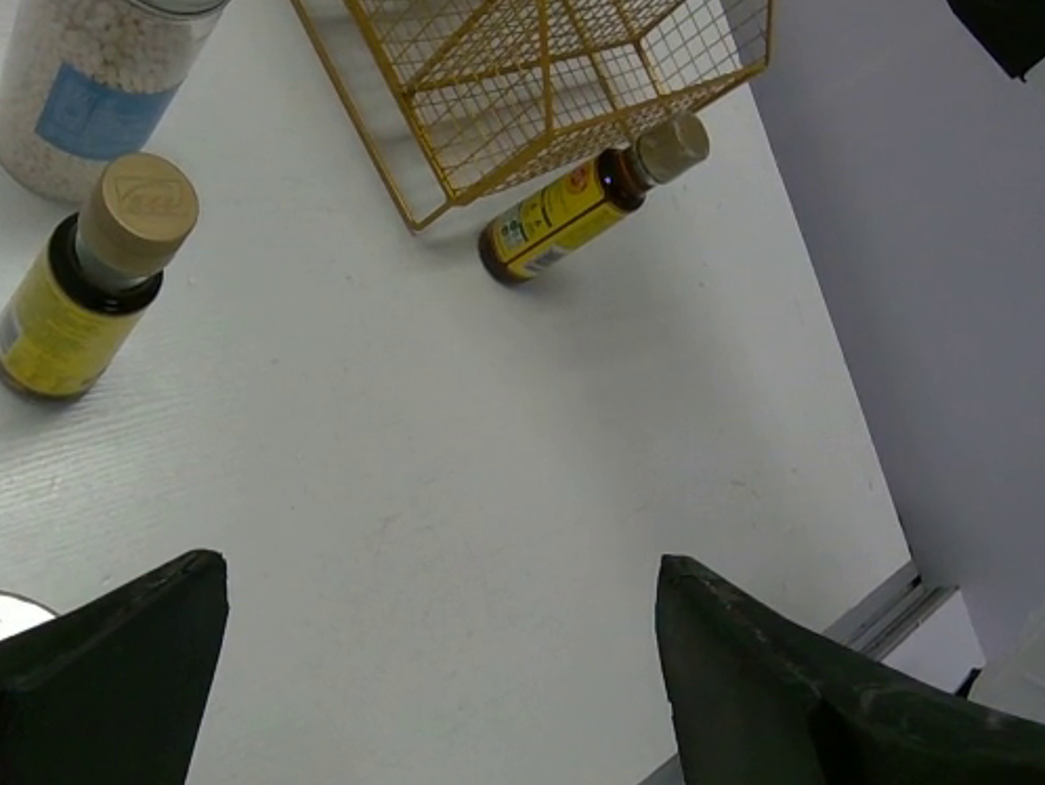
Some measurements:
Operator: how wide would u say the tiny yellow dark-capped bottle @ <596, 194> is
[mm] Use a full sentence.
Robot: The tiny yellow dark-capped bottle @ <596, 194> is approximately 36 mm in width.
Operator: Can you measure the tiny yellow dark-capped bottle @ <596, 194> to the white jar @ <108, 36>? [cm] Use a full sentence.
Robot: The Euclidean distance from the tiny yellow dark-capped bottle @ <596, 194> to the white jar @ <108, 36> measures 25.6 cm.
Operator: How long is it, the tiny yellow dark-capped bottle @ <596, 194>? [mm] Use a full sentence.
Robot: Measured along its longest side, the tiny yellow dark-capped bottle @ <596, 194> is about 152 mm.
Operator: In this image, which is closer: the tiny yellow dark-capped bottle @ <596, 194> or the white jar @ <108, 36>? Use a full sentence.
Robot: Of the white jar @ <108, 36> and the tiny yellow dark-capped bottle @ <596, 194>, the one nearer the lens is the white jar.
